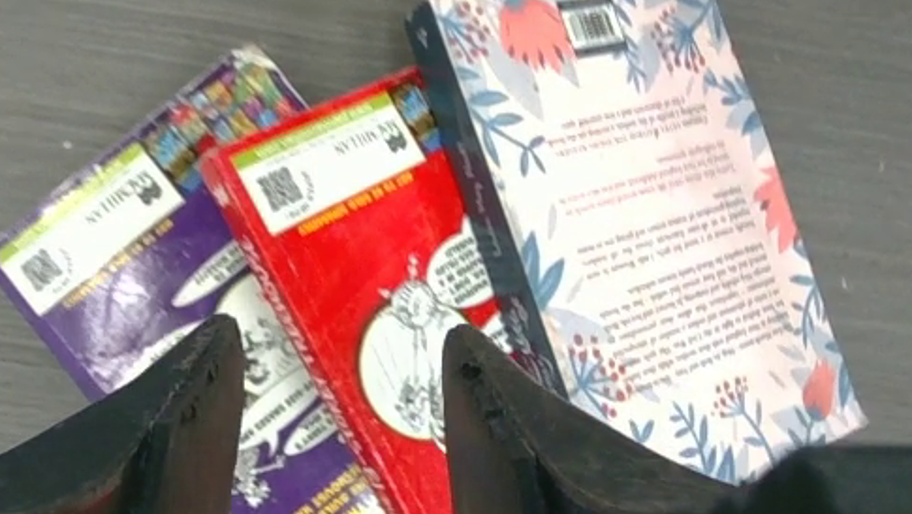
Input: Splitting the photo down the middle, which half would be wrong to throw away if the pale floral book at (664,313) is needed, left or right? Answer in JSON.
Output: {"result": "right"}
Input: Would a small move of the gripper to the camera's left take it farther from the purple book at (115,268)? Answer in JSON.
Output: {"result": "no"}
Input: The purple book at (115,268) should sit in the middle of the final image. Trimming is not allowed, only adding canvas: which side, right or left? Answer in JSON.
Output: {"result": "left"}
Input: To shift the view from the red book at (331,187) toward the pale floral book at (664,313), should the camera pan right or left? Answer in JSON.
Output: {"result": "right"}
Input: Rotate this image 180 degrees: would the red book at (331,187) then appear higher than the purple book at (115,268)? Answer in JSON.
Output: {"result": "no"}
